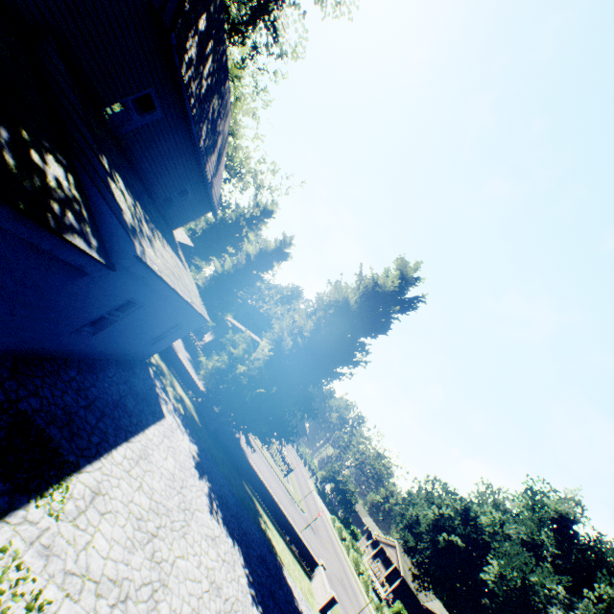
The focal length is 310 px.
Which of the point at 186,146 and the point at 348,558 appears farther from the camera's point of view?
the point at 348,558

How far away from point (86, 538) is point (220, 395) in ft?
36.8

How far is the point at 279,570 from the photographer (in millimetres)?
13523

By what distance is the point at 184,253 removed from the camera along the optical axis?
52.6 m

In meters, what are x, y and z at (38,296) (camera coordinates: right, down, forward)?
(-4.77, -0.18, 5.46)

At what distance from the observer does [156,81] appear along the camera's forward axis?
28.5 ft

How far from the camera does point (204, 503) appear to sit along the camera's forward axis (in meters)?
10.8

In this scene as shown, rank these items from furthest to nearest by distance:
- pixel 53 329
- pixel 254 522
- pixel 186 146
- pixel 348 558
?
pixel 348 558 > pixel 254 522 > pixel 186 146 > pixel 53 329

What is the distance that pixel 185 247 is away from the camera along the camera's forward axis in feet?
167

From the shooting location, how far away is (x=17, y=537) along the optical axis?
4.42 metres

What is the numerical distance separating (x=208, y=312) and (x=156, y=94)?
26278mm

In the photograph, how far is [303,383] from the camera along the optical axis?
1742cm

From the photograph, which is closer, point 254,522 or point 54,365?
point 54,365

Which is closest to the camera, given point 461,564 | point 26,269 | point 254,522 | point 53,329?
point 26,269

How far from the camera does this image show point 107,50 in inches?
288

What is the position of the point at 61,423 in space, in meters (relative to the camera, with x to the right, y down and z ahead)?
(-5.36, 2.55, 6.72)

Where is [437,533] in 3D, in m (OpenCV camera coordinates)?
(13.63, 23.62, 31.95)

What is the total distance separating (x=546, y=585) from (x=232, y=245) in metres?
60.4

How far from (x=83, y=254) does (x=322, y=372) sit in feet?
44.2

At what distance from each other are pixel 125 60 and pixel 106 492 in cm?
1028

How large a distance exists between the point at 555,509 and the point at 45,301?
41.7 metres

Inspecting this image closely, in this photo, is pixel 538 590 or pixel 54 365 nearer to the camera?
pixel 54 365

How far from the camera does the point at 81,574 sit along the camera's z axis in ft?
16.2
